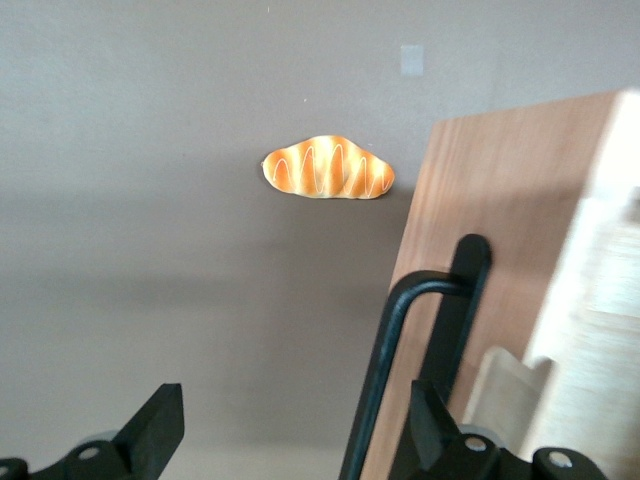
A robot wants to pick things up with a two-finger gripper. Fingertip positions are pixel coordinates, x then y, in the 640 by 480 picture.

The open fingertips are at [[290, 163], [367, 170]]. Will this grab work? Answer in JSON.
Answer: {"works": false, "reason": "too_narrow"}

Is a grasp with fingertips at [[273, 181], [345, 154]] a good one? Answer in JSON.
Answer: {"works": false, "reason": "too_narrow"}

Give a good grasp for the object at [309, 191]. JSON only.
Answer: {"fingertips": [[327, 206], [331, 126]]}

